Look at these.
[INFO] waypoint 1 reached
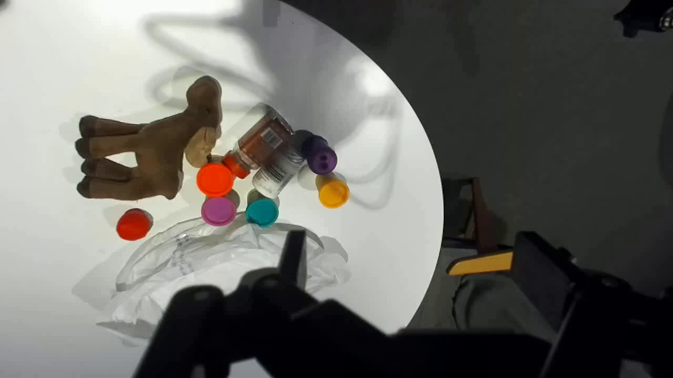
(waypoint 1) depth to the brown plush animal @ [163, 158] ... 0.52 metres
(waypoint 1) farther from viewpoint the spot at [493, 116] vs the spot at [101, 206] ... the spot at [493, 116]
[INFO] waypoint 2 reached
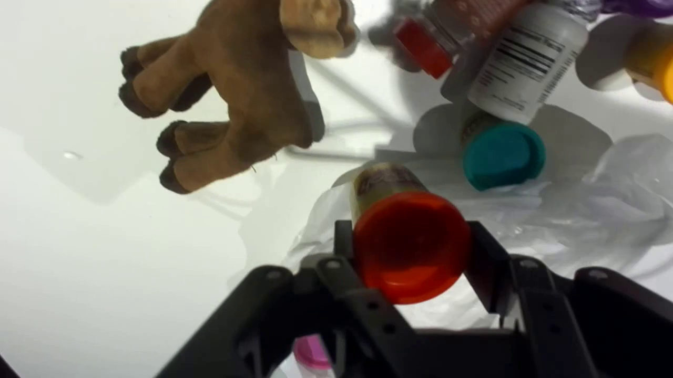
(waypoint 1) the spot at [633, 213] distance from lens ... 2.15 metres
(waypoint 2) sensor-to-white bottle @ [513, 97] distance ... 0.24 metres
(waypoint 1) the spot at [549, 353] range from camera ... 0.08 metres
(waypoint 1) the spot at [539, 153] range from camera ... 1.76 metres
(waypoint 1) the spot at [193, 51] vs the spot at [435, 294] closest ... the spot at [193, 51]
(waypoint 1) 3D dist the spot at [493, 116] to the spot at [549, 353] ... 1.67 metres
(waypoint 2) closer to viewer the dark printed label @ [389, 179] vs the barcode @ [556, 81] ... the dark printed label
